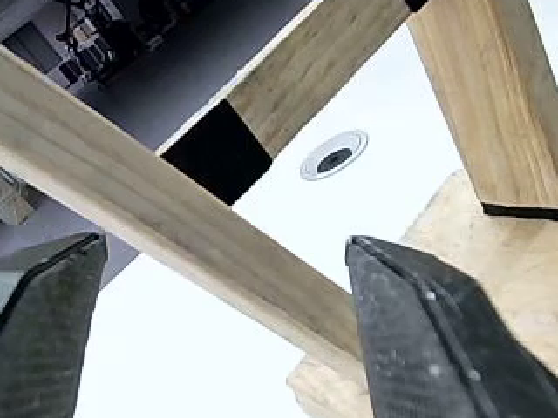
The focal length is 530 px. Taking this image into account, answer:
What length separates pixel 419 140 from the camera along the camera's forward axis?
37.2 cm

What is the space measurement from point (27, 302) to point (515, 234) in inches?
7.70

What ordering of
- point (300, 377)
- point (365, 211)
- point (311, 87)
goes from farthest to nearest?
point (365, 211), point (300, 377), point (311, 87)

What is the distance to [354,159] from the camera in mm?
399

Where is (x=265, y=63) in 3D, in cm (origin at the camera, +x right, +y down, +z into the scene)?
(-0.4, -4.1, 14.9)

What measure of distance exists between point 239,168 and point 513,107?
0.108m

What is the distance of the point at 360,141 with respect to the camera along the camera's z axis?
41.8cm

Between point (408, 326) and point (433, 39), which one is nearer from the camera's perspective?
point (408, 326)

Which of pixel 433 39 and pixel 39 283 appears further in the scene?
pixel 433 39

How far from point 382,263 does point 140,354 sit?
306 millimetres

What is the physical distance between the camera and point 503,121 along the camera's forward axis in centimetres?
20.1

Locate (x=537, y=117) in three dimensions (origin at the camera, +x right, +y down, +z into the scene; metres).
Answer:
(0.090, -0.032, 0.194)

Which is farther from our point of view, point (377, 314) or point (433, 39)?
point (433, 39)

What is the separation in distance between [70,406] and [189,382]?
232 mm

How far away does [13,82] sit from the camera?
10.6cm

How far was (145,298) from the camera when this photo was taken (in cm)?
41.5

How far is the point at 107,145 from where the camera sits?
0.116 meters

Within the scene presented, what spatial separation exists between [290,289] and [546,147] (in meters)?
0.116

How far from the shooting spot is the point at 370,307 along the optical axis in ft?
0.294

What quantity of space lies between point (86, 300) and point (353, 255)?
0.049 meters

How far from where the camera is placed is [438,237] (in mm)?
240

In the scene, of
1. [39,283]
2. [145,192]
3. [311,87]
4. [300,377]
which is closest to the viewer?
[39,283]

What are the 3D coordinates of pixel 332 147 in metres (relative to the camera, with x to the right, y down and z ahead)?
(0.043, -0.050, 0.436)
